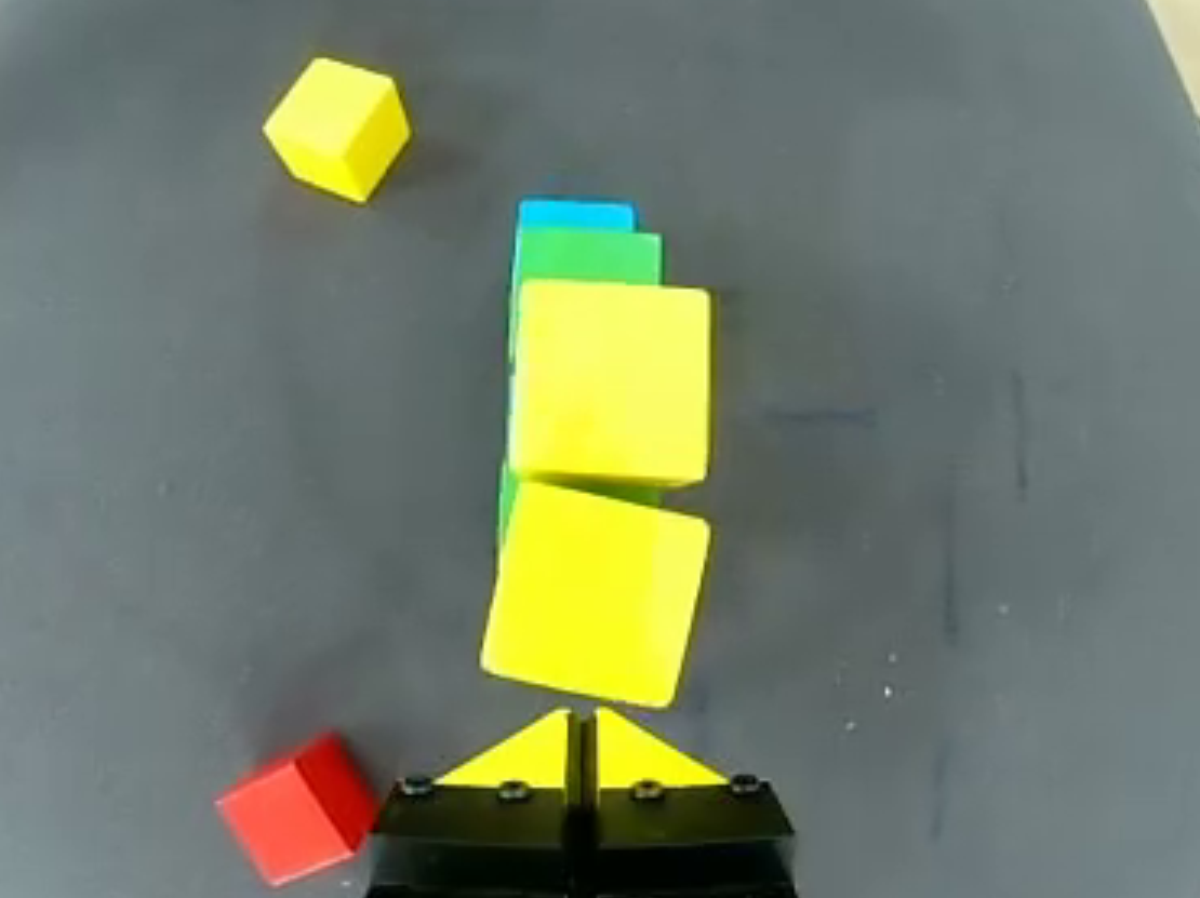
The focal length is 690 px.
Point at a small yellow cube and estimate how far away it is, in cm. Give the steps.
Pixel: (611, 354)
Opposite edges: (607, 479), (618, 282)
Apparent size = √((618 - 607)² + (479 - 282)²) = 197 px
Real size ≈ 3.0 cm
Distance = focal length · real size / apparent size = 690 · 3.0 / 197 = 10.5 cm
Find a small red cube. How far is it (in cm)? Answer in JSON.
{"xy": [303, 815], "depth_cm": 14.8}
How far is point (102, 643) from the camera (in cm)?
17.5
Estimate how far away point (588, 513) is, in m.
0.10
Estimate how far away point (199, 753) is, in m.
0.17
